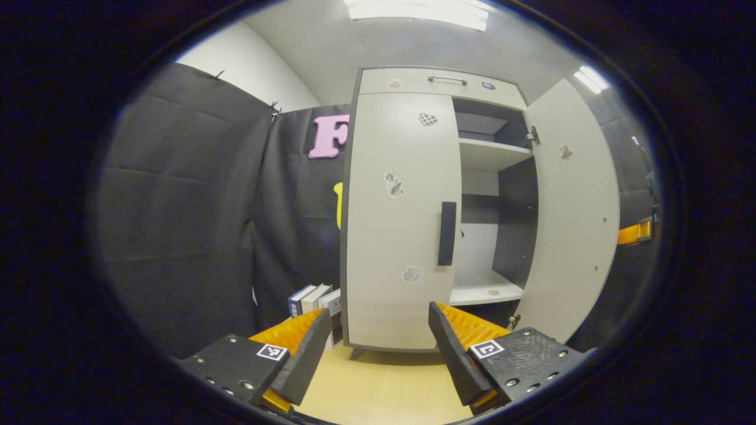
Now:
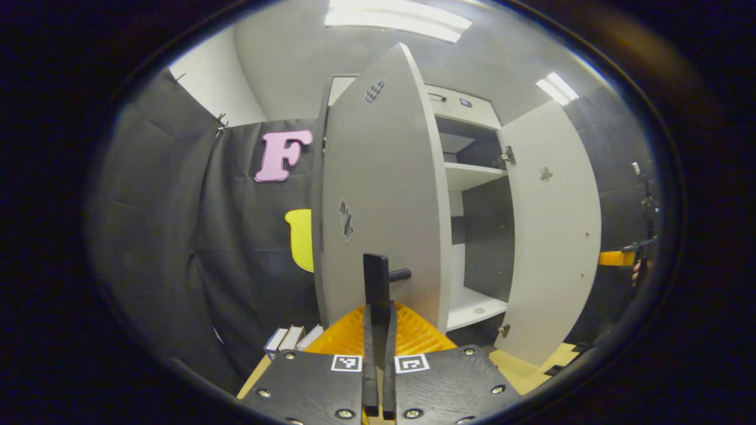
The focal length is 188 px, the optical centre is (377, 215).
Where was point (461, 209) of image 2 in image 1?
[496, 189]
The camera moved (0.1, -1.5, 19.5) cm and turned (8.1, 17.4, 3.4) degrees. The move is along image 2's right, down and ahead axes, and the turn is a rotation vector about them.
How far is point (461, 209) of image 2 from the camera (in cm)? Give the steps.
In image 1: (496, 189)
Lens distortion: too large to triangulate
Depth by eye ≈ 57.4 cm
